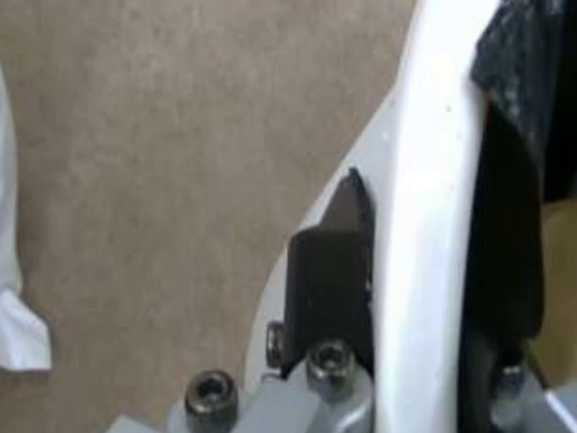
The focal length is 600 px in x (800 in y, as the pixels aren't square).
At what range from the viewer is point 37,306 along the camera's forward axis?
460 mm

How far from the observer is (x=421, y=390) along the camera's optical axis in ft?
0.303

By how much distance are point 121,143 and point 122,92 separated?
4.3 centimetres

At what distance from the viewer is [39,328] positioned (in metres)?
0.442

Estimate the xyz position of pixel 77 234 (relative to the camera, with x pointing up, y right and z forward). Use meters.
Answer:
(-0.011, -0.169, 0.490)

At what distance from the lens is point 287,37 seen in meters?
0.633

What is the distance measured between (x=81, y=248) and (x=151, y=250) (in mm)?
55

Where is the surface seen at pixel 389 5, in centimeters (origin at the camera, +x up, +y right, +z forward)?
(18.6, 12.0, 69.7)

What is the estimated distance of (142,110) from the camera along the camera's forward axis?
550 millimetres

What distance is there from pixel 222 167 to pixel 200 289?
0.308ft

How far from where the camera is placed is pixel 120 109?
544 millimetres

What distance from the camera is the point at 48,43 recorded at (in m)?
0.558

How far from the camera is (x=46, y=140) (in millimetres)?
517

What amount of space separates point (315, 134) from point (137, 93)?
0.169 m

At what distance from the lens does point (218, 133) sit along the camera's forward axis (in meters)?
0.559

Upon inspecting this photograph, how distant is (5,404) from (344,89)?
37.8 cm

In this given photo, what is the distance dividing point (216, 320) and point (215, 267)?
0.035 m

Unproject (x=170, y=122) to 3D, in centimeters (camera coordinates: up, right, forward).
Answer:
(6.4, -10.7, 55.2)
